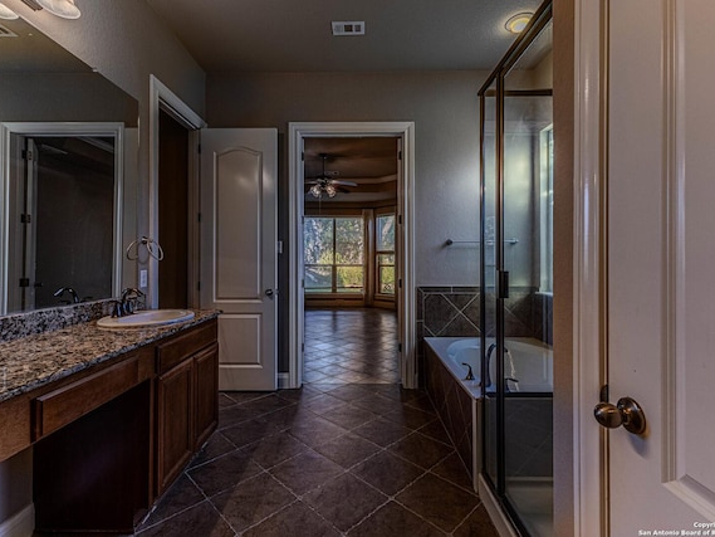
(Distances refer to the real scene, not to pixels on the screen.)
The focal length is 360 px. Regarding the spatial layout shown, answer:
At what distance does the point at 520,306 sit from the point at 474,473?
0.92 metres

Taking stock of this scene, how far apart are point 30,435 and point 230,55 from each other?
305cm

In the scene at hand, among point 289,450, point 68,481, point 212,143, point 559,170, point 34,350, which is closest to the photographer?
point 559,170

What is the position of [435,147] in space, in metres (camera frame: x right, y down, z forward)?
(0.72, -1.12, 3.34)

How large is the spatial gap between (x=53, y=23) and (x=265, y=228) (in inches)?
71.9

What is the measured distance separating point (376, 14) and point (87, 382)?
2.77 meters

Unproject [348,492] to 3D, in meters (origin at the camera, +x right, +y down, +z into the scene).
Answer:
(-0.05, 1.15, 1.84)

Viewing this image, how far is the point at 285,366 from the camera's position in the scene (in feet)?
10.8

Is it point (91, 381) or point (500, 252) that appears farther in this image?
point (500, 252)

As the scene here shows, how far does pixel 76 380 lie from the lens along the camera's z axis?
115cm

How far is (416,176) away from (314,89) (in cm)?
124

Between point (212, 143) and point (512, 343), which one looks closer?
point (512, 343)

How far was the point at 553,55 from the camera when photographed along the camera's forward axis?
42.4 inches

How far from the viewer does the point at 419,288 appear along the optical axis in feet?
10.9

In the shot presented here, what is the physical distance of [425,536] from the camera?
1.57 metres

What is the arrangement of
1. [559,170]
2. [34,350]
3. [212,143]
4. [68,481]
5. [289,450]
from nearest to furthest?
[559,170] → [34,350] → [68,481] → [289,450] → [212,143]

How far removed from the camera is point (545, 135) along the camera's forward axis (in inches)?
73.5

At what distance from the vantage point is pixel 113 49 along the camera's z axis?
1996mm

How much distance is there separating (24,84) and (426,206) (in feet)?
9.15

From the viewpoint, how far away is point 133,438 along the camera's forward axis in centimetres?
153

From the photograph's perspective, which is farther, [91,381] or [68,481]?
[68,481]

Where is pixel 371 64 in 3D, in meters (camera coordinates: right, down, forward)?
(0.12, -1.80, 3.17)

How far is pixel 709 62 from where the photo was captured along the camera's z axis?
590 millimetres
